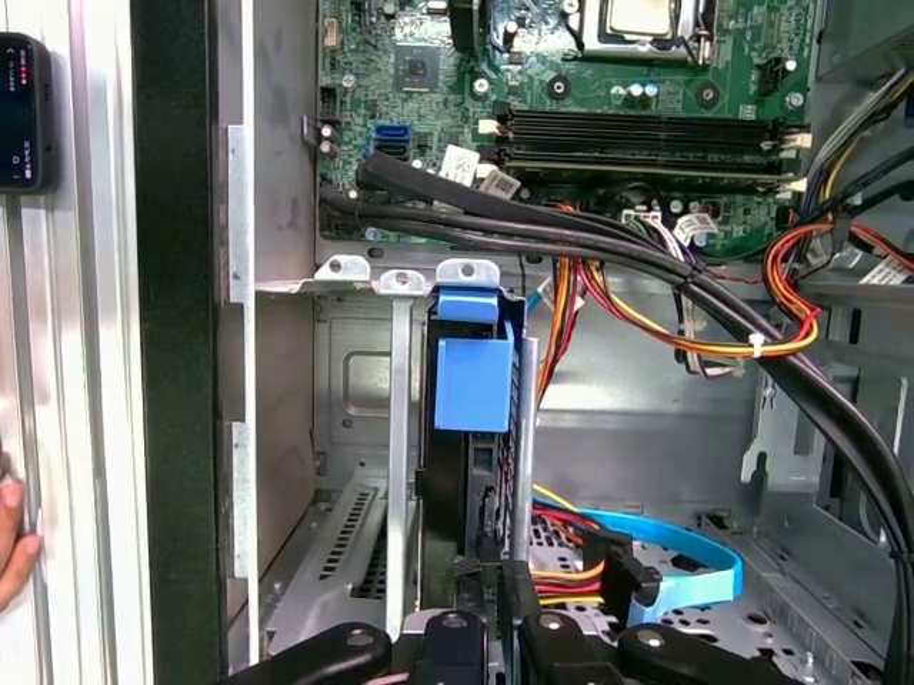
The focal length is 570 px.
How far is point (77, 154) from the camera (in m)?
0.304
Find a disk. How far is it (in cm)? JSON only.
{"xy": [471, 470], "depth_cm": 16.6}
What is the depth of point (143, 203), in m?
0.137
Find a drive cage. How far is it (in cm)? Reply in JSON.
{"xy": [393, 276], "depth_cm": 15.5}
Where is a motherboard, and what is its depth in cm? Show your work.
Position in the image: (643, 86)
Edge pixels: (320, 127), (804, 127)
Span in pixels = 804 - 320 = 484 px
Actual span ≈ 23.6 cm
Depth = focal length · actual span / span in pixels = 570 · 23.6 / 484 = 27.8 cm
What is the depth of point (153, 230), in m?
0.137
